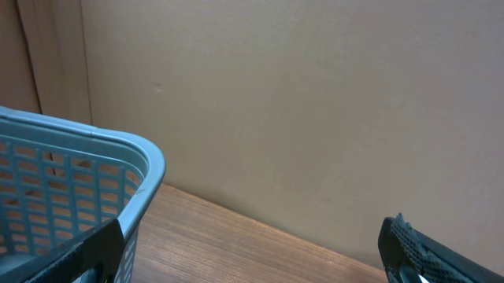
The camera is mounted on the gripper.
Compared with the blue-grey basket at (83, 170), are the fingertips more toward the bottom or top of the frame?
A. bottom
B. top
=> A.
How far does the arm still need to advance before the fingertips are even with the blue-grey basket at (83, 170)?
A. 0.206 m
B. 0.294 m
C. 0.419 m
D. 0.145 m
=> A.
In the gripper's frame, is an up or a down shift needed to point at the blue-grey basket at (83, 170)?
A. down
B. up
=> A.
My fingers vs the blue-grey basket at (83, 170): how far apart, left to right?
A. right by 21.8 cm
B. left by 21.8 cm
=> B.
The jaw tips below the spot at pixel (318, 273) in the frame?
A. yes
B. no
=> B.
